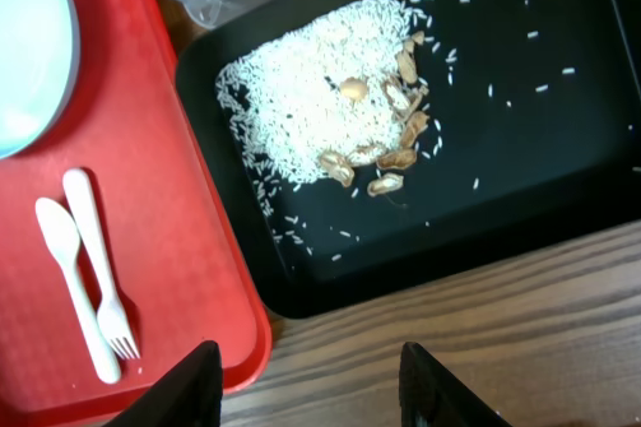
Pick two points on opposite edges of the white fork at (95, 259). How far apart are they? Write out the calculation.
Real size ≈ 15.8 cm
Endpoints: (70, 170), (124, 358)
Apparent size = √((124 - 70)² + (358 - 170)²) = 196 px
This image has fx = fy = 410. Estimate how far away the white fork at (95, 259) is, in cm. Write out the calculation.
Depth = focal length · real size / apparent size = 410 · 15.8 / 196 = 33.1 cm
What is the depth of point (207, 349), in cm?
8.5
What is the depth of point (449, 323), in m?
0.288
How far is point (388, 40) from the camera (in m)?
0.261
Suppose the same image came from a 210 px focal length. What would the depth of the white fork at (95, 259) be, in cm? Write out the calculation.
Depth = focal length · real size / apparent size = 210 · 15.8 / 196 = 16.9 cm
